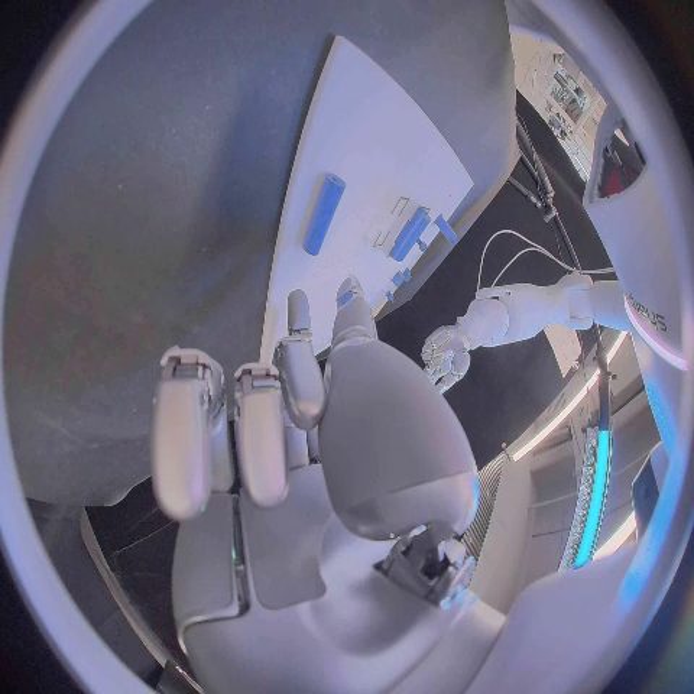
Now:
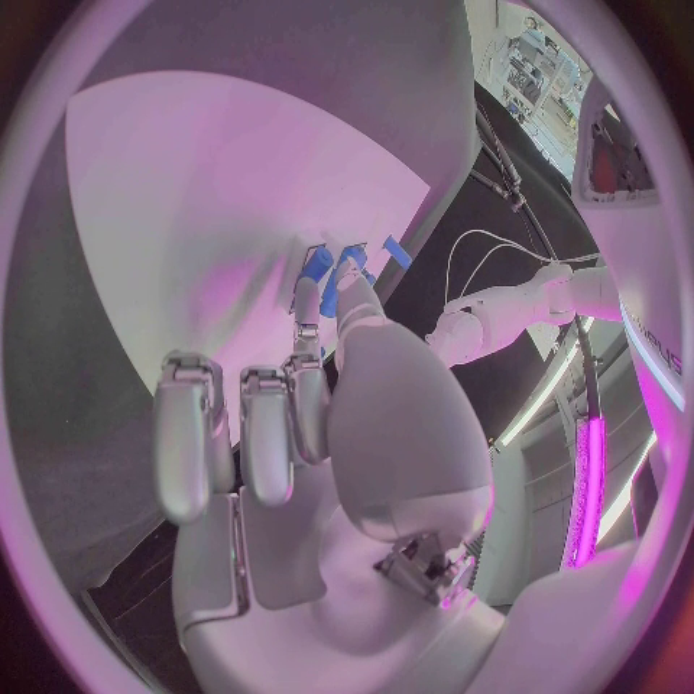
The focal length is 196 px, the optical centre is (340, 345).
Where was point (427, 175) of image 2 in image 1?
[471, 171]
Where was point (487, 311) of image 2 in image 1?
[514, 302]
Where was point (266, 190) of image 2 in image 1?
[392, 147]
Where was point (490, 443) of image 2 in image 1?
[502, 448]
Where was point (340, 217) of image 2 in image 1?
[417, 183]
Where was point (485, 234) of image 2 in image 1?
[517, 236]
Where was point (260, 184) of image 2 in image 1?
[391, 143]
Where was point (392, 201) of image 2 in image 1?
[447, 184]
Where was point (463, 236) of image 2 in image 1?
[498, 234]
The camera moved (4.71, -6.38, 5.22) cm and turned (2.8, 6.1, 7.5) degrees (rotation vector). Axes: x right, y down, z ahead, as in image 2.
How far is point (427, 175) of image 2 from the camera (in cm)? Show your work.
In image 1: (471, 171)
Lens distortion: too large to triangulate
Estimated depth ≈ 22.1 cm
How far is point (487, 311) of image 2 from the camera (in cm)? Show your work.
In image 1: (514, 302)
Lens distortion: too large to triangulate
Estimated depth ≈ 33.1 cm
